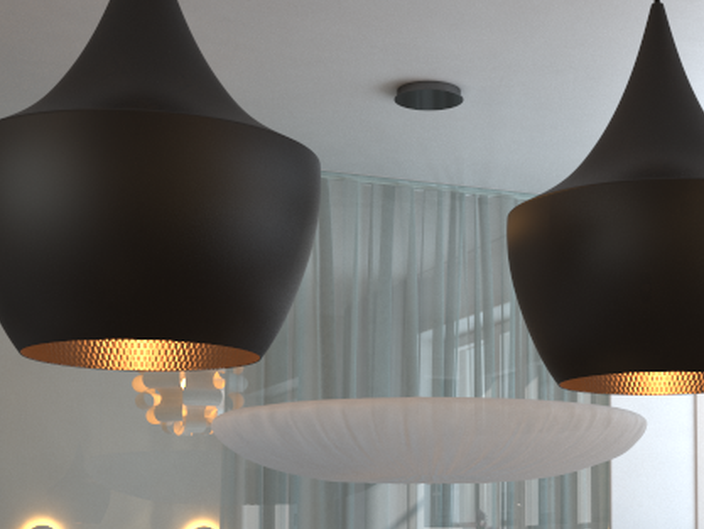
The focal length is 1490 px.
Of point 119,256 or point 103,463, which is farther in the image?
point 103,463

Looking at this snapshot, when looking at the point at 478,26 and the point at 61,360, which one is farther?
the point at 478,26

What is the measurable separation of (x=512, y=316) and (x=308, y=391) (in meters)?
1.01

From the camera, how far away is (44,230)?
1.60m

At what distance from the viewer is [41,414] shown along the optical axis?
5765 mm

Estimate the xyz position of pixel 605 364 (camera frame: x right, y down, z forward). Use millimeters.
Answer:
(320, 124, 1875)

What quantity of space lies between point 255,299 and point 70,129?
0.26m

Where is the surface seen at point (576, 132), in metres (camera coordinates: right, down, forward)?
(0.85, -0.49, 5.76)

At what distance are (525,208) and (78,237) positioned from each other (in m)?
0.62

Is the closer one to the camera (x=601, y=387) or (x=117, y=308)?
(x=117, y=308)

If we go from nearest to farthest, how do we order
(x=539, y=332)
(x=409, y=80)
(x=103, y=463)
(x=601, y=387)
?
(x=539, y=332)
(x=601, y=387)
(x=409, y=80)
(x=103, y=463)

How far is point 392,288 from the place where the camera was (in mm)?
6372

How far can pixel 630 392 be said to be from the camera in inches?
83.3

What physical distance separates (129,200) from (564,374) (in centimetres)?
66

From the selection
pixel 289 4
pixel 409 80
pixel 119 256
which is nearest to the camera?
pixel 119 256

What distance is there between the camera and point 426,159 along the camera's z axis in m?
6.17

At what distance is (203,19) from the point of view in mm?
4666

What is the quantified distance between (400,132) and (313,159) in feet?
13.4

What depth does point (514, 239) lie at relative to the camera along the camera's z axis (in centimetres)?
198

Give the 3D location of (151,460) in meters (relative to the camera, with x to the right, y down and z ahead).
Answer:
(-0.79, 0.77, 5.88)

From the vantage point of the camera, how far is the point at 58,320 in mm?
1616

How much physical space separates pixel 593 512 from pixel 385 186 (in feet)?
5.55

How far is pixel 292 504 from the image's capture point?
19.8 feet
